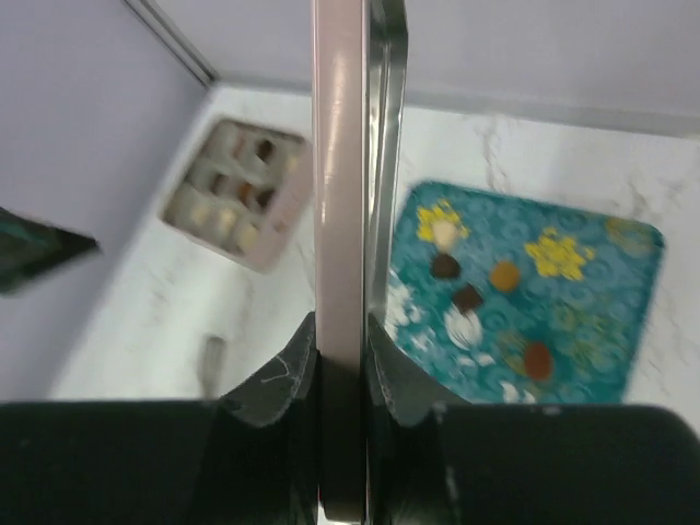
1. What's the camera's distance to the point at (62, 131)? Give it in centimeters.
60.5 centimeters
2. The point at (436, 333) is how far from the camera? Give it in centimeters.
45.9 centimeters
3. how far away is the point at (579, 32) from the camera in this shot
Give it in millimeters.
400 millimeters
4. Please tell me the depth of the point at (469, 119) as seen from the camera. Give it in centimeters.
53.7 centimeters
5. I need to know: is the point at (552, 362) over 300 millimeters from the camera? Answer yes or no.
yes
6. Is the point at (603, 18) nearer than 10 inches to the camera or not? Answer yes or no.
no
